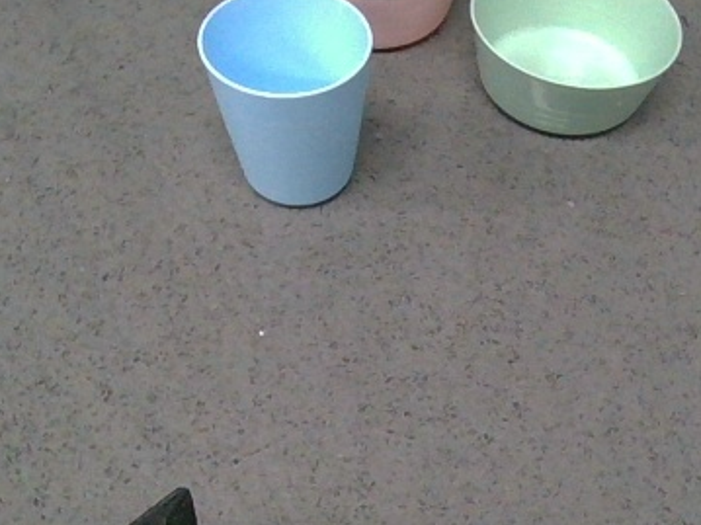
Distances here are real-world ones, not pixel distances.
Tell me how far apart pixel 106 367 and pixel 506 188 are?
21.8cm

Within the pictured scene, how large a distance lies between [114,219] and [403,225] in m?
0.143

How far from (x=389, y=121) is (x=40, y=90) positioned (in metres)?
0.194

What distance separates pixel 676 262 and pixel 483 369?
0.124 m

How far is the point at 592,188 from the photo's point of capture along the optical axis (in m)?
0.416

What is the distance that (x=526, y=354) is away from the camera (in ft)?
1.149

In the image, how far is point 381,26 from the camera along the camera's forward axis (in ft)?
1.515

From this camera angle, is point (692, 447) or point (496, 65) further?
point (496, 65)

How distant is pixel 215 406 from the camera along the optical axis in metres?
0.334

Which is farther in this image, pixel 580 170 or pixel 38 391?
pixel 580 170

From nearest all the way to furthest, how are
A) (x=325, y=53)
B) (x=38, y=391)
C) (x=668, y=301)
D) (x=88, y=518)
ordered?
1. (x=88, y=518)
2. (x=38, y=391)
3. (x=668, y=301)
4. (x=325, y=53)

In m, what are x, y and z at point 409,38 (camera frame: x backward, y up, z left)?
(-0.479, 0.134, -0.036)

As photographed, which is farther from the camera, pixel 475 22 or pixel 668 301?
pixel 475 22

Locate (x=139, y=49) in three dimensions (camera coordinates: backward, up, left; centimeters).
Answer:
(-48.2, 12.3, 12.1)

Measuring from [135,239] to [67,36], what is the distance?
16.6 centimetres

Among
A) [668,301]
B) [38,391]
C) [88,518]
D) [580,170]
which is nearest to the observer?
[88,518]

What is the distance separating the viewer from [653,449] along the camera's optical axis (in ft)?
1.046

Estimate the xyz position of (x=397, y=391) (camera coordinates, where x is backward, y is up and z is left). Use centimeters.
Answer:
(-33.8, -5.7, -2.1)

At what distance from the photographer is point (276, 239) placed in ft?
1.288

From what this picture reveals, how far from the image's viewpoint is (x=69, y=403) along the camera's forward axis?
336 mm

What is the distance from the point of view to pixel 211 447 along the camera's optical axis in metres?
0.322

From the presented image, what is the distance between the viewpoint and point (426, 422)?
328 mm

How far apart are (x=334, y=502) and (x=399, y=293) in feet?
0.355
